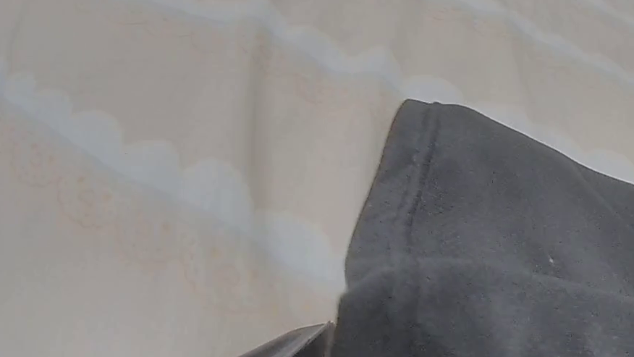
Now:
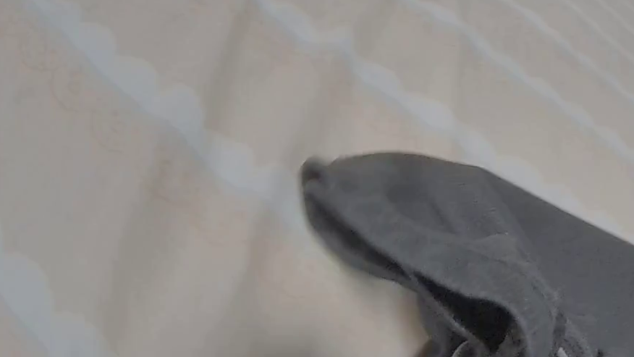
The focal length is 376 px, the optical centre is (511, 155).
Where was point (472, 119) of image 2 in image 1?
[547, 117]
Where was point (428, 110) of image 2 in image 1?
[500, 119]
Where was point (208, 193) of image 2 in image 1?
[283, 290]
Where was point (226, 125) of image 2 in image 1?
[279, 197]
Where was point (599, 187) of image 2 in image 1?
out of view
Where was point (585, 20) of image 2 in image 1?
out of view
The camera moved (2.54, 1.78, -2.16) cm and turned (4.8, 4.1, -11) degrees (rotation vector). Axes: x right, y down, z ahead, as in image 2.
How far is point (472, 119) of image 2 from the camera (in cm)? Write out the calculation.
Same point in image 1: (547, 117)
Lens distortion: small
With the camera's turn undone = (547, 117) rotated by (-4.8, -4.1, 11) degrees = (524, 153)
Parallax in x = 524 - 472 = 52 px
Pixels from centre = 524 - 511 = 13 px
Depth = (focal length * move right - pixels from centre * move ahead) / parallax = (376 * 2.54 - 13 * (-2.16)) / 52 = (955.04 - (-28.08)) / 52 = 983.12 / 52 = 18.9 cm
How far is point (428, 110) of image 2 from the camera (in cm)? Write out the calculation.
Same point in image 1: (500, 119)
Lens distortion: small
With the camera's turn undone = (500, 119) rotated by (-4.8, -4.1, 11) degrees = (477, 146)
Parallax in x = 477 - 428 = 49 px
Pixels from centre = 477 - 511 = -34 px
Depth = (focal length * move right - pixels from centre * move ahead) / parallax = (376 * 2.54 - (-34) * (-2.16)) / 49 = (955.04 - 73.44) / 49 = 881.6 / 49 = 18.0 cm
